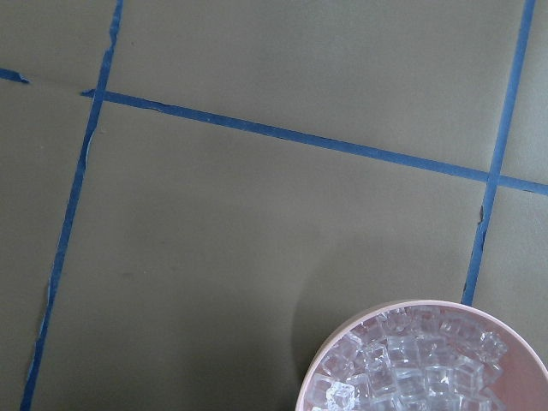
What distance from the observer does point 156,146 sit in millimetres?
400

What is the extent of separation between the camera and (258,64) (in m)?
0.400

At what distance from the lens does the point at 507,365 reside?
33.3 cm

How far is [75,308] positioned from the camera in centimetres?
39.9

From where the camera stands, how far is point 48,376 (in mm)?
399

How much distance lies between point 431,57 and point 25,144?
0.420m

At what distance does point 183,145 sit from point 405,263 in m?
0.252

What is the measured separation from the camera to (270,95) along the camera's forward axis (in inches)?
15.72

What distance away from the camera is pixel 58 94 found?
403mm

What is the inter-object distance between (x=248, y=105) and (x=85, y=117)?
16.7cm

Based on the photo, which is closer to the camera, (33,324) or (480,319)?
(480,319)

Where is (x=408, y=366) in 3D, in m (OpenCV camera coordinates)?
(0.112, 0.136, 0.333)

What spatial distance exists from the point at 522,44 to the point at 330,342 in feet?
1.147

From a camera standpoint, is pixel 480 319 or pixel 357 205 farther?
pixel 357 205

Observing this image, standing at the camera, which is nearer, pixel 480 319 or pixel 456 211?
pixel 480 319

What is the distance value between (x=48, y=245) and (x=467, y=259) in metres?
0.420

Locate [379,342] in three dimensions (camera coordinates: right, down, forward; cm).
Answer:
(9.0, 11.9, 34.2)

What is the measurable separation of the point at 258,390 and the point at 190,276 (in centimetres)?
13.2

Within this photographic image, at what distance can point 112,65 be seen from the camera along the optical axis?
40.3 centimetres

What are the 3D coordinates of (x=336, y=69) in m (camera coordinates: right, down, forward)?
(0.061, -0.135, 0.398)

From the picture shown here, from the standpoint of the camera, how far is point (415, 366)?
0.332 meters
